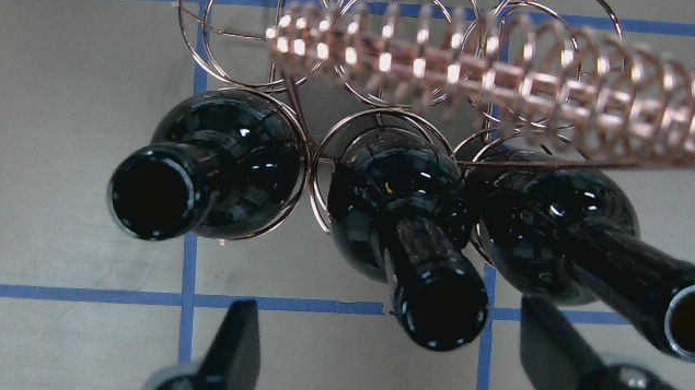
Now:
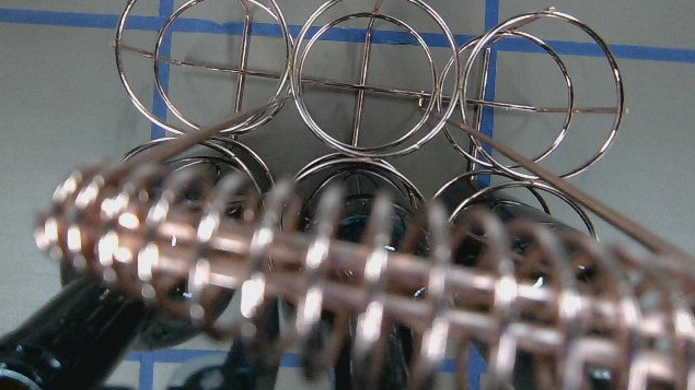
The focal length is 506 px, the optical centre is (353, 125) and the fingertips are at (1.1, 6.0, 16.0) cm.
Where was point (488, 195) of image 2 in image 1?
[501, 146]
